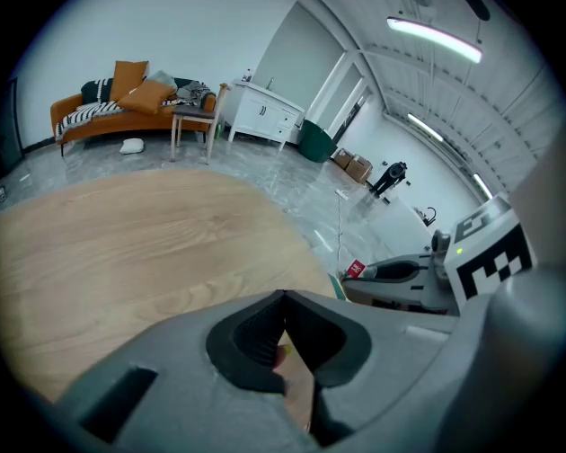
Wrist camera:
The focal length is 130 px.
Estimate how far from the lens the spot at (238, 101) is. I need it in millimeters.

around 1247 mm

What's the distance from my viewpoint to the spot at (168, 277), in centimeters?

around 13.0 cm

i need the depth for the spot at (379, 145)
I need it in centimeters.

around 387.4 cm

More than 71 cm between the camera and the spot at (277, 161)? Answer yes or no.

yes

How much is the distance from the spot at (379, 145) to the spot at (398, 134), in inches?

around 31.8 in

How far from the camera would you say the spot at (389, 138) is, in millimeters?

around 3566 mm

